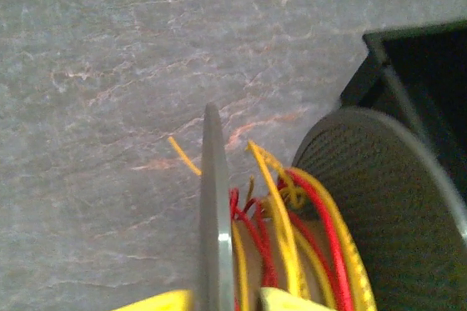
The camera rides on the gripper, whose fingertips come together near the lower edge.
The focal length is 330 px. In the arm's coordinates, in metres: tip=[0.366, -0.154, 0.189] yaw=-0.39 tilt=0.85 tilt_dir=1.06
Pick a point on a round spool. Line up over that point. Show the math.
Round spool: at (409, 220)
Spot straight below the gripper: (221, 307)
Offset right in the image ≈ 0.060 m
Offset up in the image ≈ 0.025 m
Image right, in the arm's axes = (cos(yaw), sin(yaw)) = (cos(-0.39), sin(-0.39)) = (0.925, -0.380)
Image up, in the arm's axes = (-sin(yaw), cos(yaw)) = (0.380, 0.925)
Move = offset right × image right + offset up × image up = 0.060 × (0.925, -0.380) + 0.025 × (0.380, 0.925) = (0.065, 0.000) m
Goal = tip + move = (0.366, -0.154) + (0.065, 0.000) = (0.431, -0.154) m
Length of the move = √(0.065² + 0.000²) = 0.065 m
Lined up already (within 0.02 m)? 0.065 ≥ 0.02, so no
